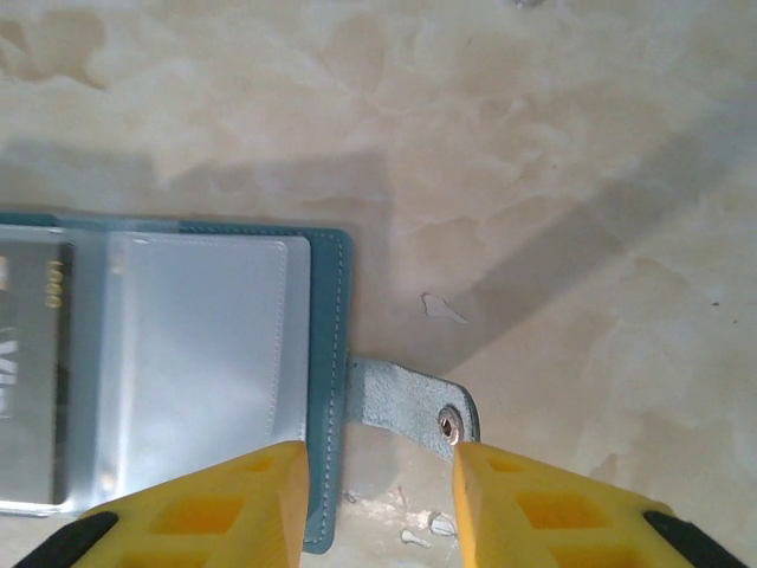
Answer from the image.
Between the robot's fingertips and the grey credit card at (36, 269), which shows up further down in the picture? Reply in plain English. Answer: In the picture, the robot's fingertips appear further down.
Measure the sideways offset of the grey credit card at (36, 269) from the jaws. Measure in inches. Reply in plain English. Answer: Centering the tool tip on the grey credit card at (36, 269) calls for a sideways translation of 4.4 inches to the left.
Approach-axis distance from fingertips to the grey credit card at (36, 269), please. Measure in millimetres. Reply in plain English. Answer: The along-axis distance from the fingertips to the grey credit card at (36, 269) works out to 71 millimetres.
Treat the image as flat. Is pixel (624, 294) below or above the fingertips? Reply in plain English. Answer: In the image, pixel (624, 294) is above the fingertips.
